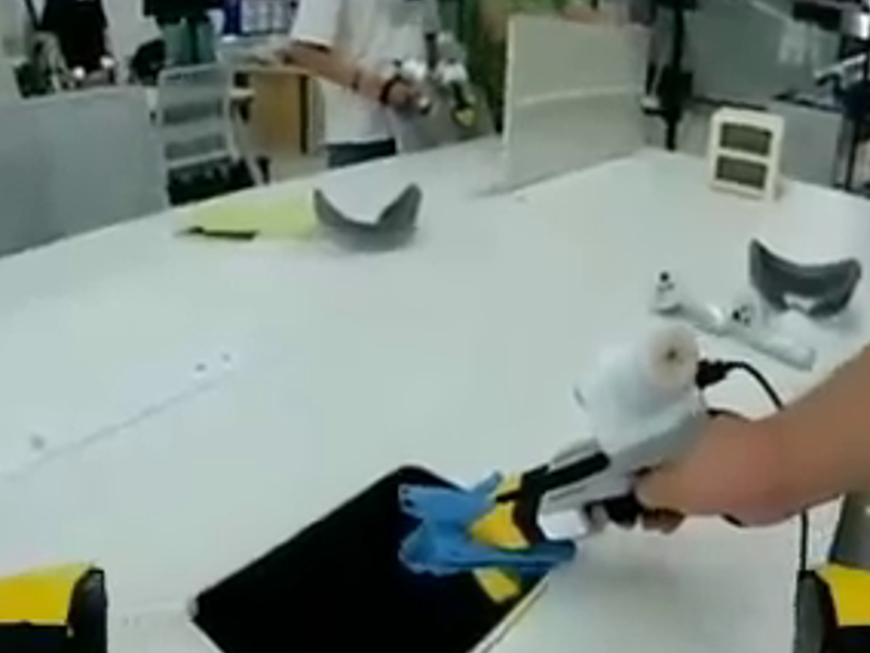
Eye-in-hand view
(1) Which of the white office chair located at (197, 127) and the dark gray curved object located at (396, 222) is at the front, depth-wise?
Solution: The dark gray curved object, by the look of it.
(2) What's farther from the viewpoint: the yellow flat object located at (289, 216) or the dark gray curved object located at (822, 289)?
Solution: Looks like the yellow flat object.
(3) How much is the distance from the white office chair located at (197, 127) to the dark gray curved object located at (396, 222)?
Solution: The distance is about 243.9 cm.
